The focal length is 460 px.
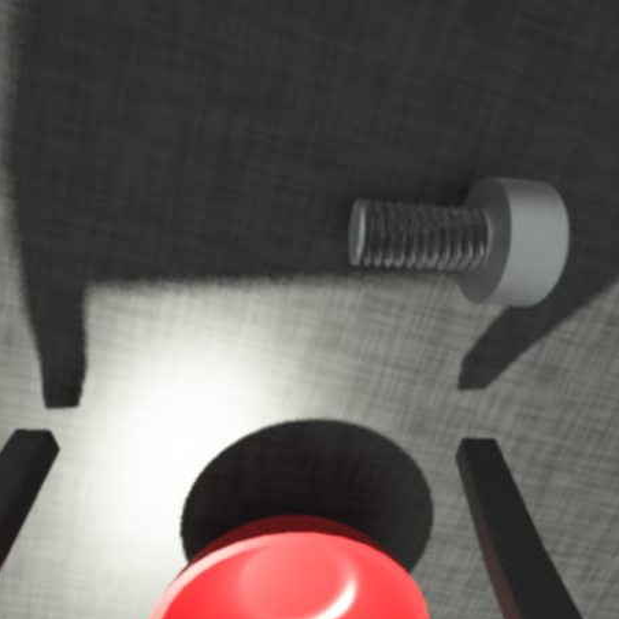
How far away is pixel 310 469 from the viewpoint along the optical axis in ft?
0.492

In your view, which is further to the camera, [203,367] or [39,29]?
[203,367]

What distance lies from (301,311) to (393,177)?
1.74 inches

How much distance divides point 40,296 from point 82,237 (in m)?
0.021

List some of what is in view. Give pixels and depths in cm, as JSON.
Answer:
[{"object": "bolt", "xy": [479, 241], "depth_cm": 10.5}, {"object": "bowl", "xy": [289, 603], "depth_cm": 16.4}]

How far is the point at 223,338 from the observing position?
5.21 inches

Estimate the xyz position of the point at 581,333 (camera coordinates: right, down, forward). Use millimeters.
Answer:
(82, 7, 139)

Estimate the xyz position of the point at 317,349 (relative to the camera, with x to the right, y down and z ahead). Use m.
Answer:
(0.002, 0.012, 0.136)

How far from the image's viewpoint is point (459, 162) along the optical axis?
11.9 centimetres

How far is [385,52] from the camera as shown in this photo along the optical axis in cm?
10.9

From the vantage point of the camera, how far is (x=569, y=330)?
139 millimetres

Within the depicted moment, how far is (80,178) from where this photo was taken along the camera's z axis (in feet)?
0.377

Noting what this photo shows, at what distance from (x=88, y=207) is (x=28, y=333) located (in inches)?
1.57

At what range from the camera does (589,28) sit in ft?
0.361

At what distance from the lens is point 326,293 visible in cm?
13.0

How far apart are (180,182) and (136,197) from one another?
0.012m
